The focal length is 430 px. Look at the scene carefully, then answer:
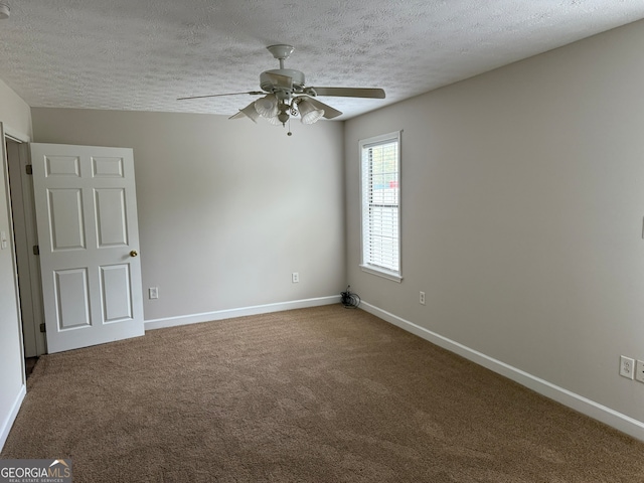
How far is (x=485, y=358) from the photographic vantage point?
3580 mm

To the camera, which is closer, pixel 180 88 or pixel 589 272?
pixel 589 272

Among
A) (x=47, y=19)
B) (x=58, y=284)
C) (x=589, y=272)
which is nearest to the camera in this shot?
(x=47, y=19)

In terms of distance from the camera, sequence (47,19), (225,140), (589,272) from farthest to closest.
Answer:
(225,140) > (589,272) > (47,19)

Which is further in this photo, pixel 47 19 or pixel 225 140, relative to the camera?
pixel 225 140

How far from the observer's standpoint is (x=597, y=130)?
104 inches

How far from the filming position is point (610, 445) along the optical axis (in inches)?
96.7

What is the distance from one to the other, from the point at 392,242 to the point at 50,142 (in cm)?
361

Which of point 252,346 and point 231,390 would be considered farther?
point 252,346

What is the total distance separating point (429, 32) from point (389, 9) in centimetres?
43

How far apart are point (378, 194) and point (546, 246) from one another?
2.26m

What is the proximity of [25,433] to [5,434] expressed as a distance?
0.36 ft

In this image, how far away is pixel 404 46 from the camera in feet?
9.00

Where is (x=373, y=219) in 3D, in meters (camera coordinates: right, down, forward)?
(0.61, -0.26, 5.13)

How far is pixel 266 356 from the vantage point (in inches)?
154

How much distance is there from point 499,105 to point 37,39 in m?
3.07

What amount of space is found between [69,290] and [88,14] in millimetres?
2855

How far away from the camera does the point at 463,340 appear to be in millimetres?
3828

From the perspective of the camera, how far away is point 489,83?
335cm

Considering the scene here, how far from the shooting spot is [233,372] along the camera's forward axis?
3572 mm

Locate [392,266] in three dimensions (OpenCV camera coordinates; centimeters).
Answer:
(79, 28, 484)

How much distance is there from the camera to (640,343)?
2.51 m

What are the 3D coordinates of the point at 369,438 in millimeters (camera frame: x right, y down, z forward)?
(284, 1168, 2572)
